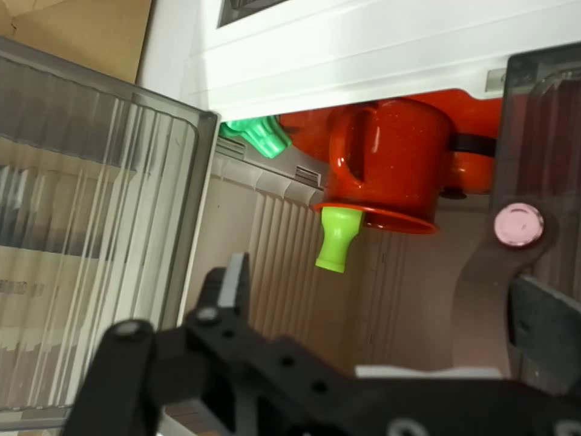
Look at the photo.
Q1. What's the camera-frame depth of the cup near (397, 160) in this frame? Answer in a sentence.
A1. The distance between the lens and the cup near (397, 160) is 294 mm.

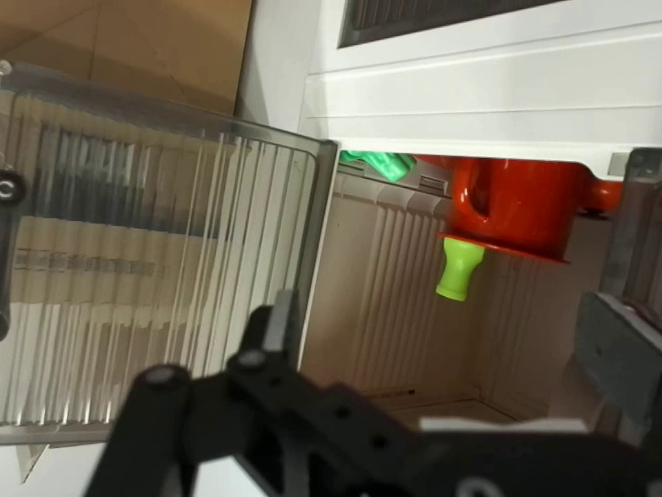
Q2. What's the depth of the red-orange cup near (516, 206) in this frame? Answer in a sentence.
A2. The distance between the lens and the red-orange cup near (516, 206) is 316 mm.

